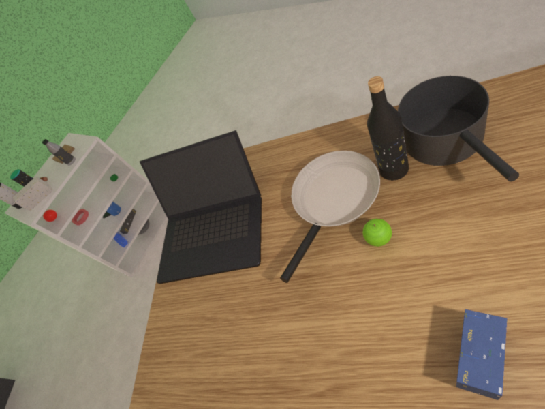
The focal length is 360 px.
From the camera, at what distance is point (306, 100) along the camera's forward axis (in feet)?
8.685

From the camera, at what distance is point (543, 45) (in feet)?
6.824

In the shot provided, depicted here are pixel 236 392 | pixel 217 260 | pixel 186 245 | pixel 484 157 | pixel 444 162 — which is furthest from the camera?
pixel 186 245

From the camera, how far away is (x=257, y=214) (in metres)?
1.043

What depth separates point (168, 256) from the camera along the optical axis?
1.095 meters

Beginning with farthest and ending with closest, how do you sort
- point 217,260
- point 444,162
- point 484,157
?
point 217,260, point 444,162, point 484,157

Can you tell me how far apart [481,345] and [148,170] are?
97.0 centimetres

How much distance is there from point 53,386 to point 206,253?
1.896m

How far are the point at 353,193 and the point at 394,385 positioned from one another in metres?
0.464

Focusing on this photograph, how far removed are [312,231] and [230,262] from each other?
0.835ft

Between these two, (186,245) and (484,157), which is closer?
(484,157)

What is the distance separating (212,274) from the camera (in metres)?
1.005

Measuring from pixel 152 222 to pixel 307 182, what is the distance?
184.5 centimetres

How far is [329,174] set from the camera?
102.6 cm

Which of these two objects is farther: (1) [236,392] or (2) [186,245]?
(2) [186,245]

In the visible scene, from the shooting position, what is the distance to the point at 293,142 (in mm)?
1156

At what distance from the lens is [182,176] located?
1.104 meters

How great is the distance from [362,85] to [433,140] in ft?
5.973

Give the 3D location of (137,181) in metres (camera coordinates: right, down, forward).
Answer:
(-0.917, -0.155, 2.418)

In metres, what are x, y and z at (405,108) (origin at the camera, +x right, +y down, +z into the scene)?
(0.354, -0.256, 0.947)

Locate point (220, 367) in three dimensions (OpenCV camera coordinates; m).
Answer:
(-0.125, 0.392, 0.857)

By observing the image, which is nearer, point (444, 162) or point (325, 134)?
point (444, 162)

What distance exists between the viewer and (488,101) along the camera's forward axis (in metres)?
0.815
